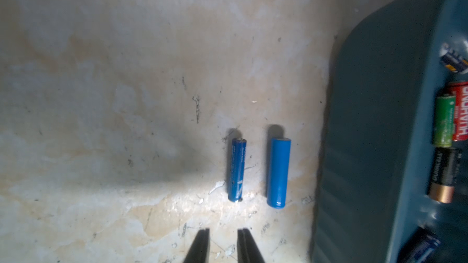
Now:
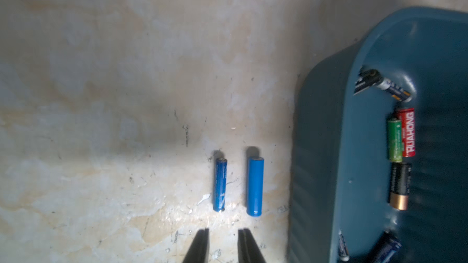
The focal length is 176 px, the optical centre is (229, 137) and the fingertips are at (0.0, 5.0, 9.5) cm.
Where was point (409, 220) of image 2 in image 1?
[452, 215]
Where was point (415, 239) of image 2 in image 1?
[456, 235]
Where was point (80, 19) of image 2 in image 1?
out of view
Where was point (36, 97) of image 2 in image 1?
[6, 53]
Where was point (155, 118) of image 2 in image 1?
[158, 85]
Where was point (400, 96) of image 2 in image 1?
[456, 66]
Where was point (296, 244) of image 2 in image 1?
[325, 240]
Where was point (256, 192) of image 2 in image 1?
[280, 181]
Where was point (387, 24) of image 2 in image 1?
out of view
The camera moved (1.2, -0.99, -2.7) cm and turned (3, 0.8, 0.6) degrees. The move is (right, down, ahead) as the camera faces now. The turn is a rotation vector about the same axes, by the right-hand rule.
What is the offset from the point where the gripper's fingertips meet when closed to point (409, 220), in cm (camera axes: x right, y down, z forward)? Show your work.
Same point in image 1: (452, 215)
Lens distortion: small
Corrected for the turn = (452, 215) rotated by (-3, -0.8, -0.6) degrees = (452, 222)
Parallax in x = 452 - 409 = 43 px
Pixels from centre = 452 - 229 = 223 px
Depth = (focal length * move right - pixels from centre * move ahead) / parallax = (176 * 1.2 - 223 * (-2.7)) / 43 = (211.2 - (-602.1)) / 43 = 813.3 / 43 = 18.9 cm
Right of the camera ≈ 19.5 cm
Down from the camera ≈ 8.5 cm
From the fingertips = (right, down, depth) - fingertips = (19.5, 8.5, 18.9) - (0.0, 5.0, 9.5) = (19.5, 3.5, 9.4) cm
Between the fingers? no
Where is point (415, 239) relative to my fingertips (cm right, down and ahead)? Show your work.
Same point in image 1: (456, 235)
Lens distortion: small
Corrected for the turn = (456, 235) rotated by (-3, -0.8, -0.6) degrees = (457, 243)
Parallax in x = 457 - 415 = 42 px
Pixels from centre = 457 - 229 = 228 px
Depth = (focal length * move right - pixels from centre * move ahead) / parallax = (176 * 1.2 - 228 * (-2.7)) / 42 = (211.2 - (-615.6)) / 42 = 826.8 / 42 = 19.7 cm
Right of the camera ≈ 20.9 cm
Down from the camera ≈ 10.7 cm
From the fingertips = (right, down, depth) - fingertips = (20.9, 10.7, 19.7) - (0.0, 5.0, 9.5) = (20.9, 5.7, 10.2) cm
Between the fingers? no
